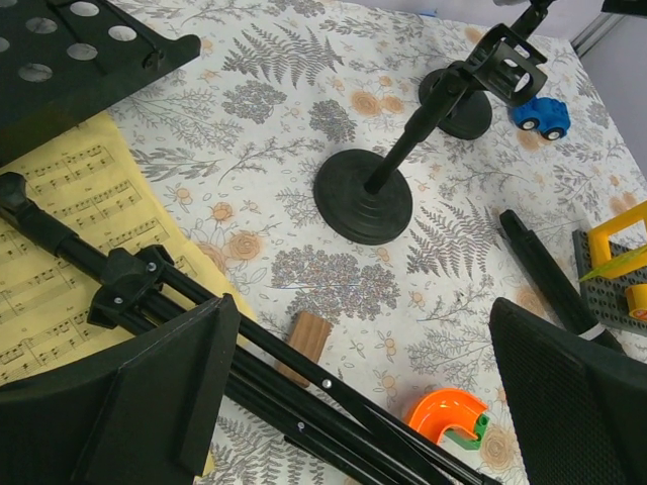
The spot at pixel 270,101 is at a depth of 49.2 centimetres.
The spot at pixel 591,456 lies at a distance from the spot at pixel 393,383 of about 33.7 centimetres.
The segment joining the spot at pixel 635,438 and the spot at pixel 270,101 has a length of 48.1 centimetres.
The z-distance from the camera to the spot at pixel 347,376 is 38.8 centimetres.
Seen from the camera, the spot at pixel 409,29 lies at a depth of 63.4 centimetres.
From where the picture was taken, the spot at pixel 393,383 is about 39.9 centimetres away.
